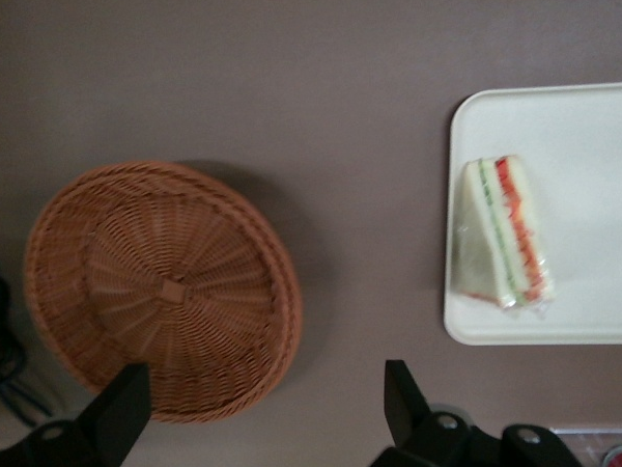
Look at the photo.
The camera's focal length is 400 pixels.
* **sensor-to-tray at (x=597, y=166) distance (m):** 0.382
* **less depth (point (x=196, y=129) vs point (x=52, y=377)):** point (x=196, y=129)
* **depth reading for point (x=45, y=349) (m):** 0.515
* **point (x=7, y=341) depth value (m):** 0.504
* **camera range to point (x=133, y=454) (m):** 0.550
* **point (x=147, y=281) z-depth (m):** 0.455
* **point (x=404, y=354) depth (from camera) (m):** 0.463
